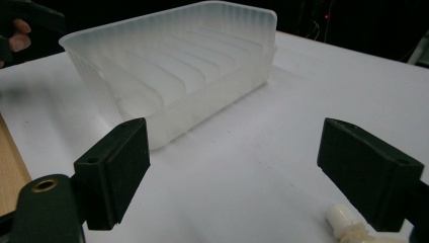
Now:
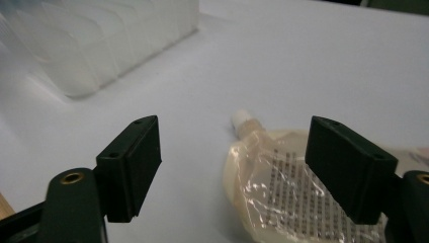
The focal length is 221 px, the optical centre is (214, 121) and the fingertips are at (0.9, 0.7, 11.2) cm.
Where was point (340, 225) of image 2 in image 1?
out of view
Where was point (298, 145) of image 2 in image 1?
out of view
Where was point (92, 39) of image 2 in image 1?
[176, 98]
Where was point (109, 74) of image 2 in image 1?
[182, 129]
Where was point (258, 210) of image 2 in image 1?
out of view
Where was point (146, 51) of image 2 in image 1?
[218, 105]
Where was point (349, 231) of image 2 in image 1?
out of view
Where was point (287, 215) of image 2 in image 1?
out of view
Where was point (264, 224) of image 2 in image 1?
out of view
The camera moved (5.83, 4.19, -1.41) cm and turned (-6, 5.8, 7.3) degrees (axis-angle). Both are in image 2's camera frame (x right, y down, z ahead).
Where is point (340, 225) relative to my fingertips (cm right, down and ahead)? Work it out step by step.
In image 1: out of view, so can't triangulate
Estimated depth ≈ 12.8 cm
Right of the camera = (x - centre x) × depth / focal length = (340 - 214) × 12.8 / 221 = 7.3 cm
Down from the camera = (y - centre y) × depth / focal length = (225 - 121) × 12.8 / 221 = 6.0 cm
Offset = (right, down, depth) - fingertips = (7.3, 6.0, 12.8) - (0.9, 0.7, 11.2) = (6.4, 5.3, 1.6) cm
Between the fingers? no
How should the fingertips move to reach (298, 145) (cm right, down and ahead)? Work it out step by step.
In image 1: out of view, so can't triangulate
Estimated depth ≈ 16.6 cm
Right of the camera = (x - centre x) × depth / focal length = (298 - 214) × 16.6 / 221 = 6.3 cm
Down from the camera = (y - centre y) × depth / focal length = (145 - 121) × 16.6 / 221 = 1.8 cm
Offset = (right, down, depth) - fingertips = (6.3, 1.8, 16.6) - (0.9, 0.7, 11.2) = (5.4, 1.1, 5.4) cm
Between the fingers? no
